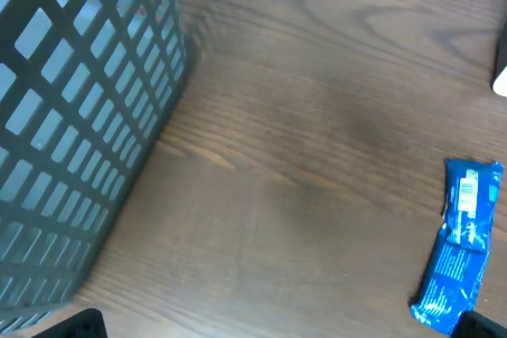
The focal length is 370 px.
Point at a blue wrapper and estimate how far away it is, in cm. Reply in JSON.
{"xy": [459, 259], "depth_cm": 37.2}
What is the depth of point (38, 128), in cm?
21.6
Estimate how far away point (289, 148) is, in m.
0.429
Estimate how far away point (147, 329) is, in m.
0.376
